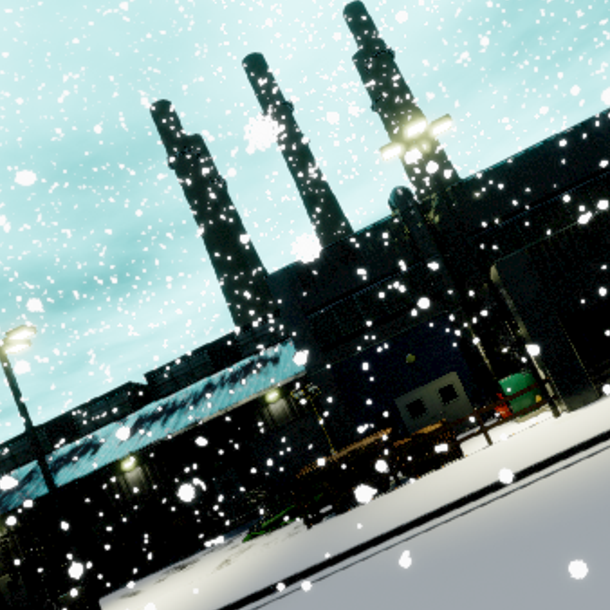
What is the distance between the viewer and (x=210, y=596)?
15111 millimetres

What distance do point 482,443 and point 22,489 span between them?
82.0ft

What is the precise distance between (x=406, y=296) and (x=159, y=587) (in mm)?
15411

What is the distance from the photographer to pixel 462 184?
1019 inches

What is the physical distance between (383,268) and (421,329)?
10.8 feet

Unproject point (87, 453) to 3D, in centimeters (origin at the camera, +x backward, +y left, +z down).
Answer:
(-3244, 1157, 814)

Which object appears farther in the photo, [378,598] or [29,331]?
[29,331]

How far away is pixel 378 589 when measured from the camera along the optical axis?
1000 centimetres

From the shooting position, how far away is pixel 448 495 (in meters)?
13.3

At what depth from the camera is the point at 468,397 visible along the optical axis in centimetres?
2467

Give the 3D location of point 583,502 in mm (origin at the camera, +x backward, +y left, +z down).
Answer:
(-9167, -4690, 3323)

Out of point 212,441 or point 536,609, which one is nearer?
point 536,609

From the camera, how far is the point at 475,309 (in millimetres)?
25009

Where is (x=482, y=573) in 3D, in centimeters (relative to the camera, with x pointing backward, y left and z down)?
(-837, -270, 405)

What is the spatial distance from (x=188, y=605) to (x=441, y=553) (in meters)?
8.19

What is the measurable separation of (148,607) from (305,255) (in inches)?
250

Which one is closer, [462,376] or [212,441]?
[462,376]

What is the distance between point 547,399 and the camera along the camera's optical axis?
16.5 m

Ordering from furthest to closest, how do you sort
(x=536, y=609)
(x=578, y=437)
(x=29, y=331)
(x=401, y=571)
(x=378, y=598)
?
(x=29, y=331) → (x=578, y=437) → (x=401, y=571) → (x=378, y=598) → (x=536, y=609)

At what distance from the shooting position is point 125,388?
38995 mm

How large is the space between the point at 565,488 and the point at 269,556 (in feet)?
30.7

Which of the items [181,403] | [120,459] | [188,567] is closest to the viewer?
[188,567]

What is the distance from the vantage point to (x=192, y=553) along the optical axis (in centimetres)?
2821
